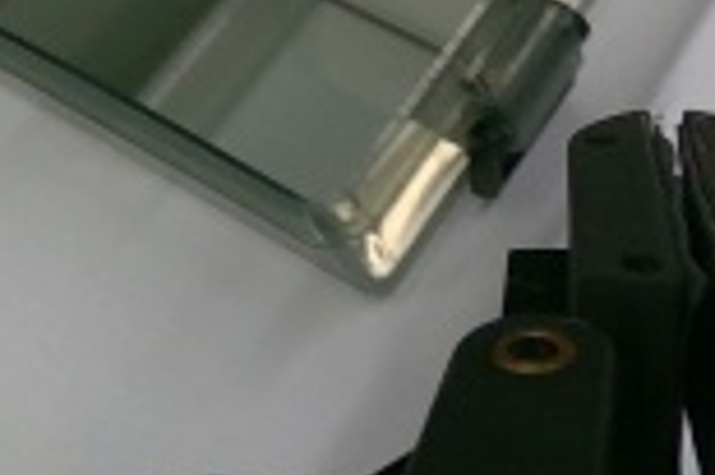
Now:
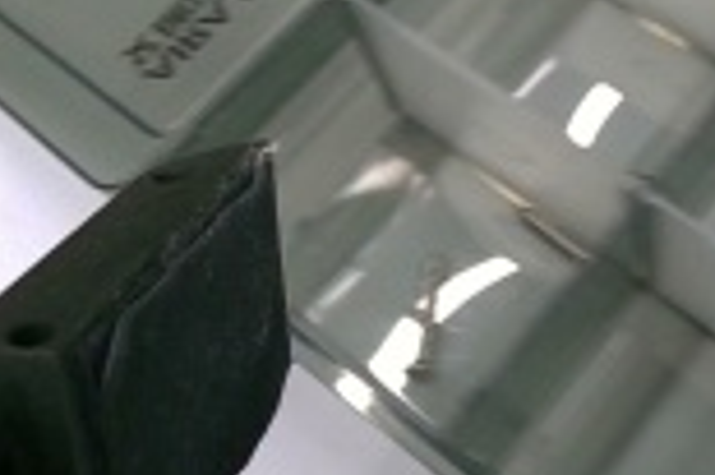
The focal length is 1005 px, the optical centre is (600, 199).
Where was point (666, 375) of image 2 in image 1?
[281, 32]
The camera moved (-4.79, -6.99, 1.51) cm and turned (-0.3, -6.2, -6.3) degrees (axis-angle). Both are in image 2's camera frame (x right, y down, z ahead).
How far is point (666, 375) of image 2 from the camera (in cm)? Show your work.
In image 1: (281, 32)
Lens distortion: small
Without the rotation = (281, 32) rotated by (0.3, 6.2, 6.3) degrees = (416, 4)
Disparity in y = 4 - 375 = -371 px
Pixels from centre = 4 - 199 = -195 px
Depth = (focal length · move down - pixels from centre · move ahead) / disparity = (1005 · (-6.99) - (-195) · 1.51) / (-371) = (-7024.95 - (-294.45)) / (-371) = -6730.5 / (-371) = 18.1 cm
